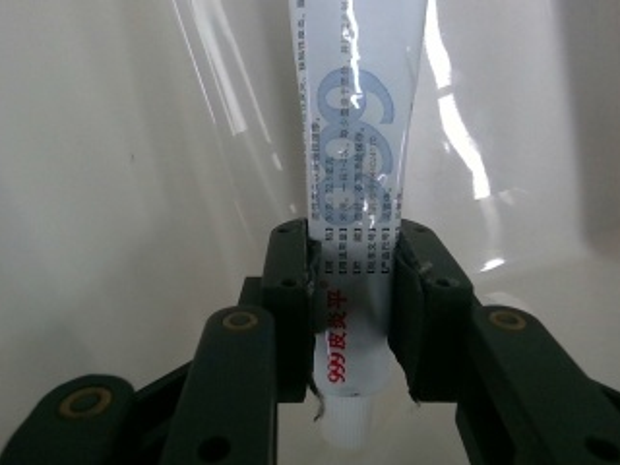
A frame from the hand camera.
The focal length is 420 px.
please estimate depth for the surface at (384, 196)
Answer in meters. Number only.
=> 0.085
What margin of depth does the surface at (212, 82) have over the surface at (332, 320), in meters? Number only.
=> 0.064
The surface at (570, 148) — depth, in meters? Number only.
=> 0.156
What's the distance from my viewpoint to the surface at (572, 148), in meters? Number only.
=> 0.156
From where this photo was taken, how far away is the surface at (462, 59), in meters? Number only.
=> 0.151
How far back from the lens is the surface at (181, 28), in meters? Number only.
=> 0.154
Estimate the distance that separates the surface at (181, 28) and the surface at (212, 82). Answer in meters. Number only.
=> 0.022
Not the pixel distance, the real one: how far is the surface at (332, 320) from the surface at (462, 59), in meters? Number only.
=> 0.112
